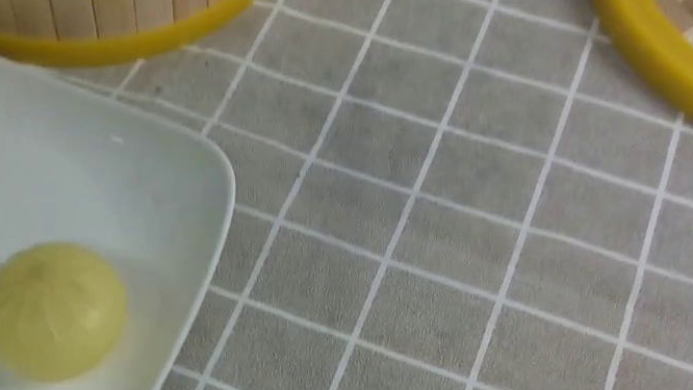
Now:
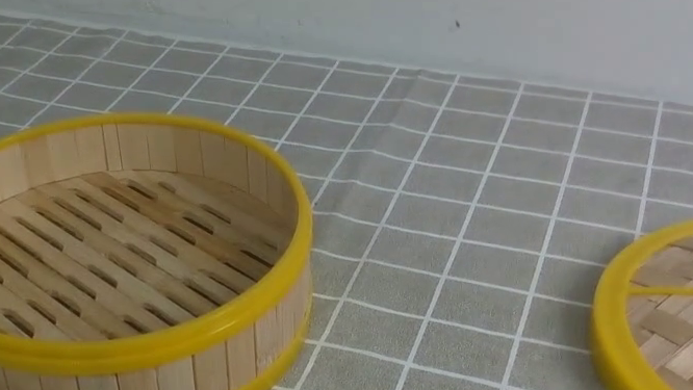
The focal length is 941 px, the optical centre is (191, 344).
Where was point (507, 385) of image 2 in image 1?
[496, 5]
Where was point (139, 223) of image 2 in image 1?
out of view
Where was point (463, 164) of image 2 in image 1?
out of view
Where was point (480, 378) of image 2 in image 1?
out of view
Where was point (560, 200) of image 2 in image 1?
out of view
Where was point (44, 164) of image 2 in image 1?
out of view
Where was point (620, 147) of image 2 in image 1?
out of view
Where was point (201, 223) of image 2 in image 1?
out of view
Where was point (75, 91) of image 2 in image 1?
out of view
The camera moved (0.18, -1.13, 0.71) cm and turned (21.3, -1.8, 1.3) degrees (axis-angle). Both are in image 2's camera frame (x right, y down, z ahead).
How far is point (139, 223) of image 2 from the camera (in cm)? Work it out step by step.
In image 1: out of view, so can't triangulate
Depth by eye: about 57.2 cm
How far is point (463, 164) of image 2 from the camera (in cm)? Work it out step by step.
In image 1: out of view, so can't triangulate
Depth by eye: about 65.9 cm
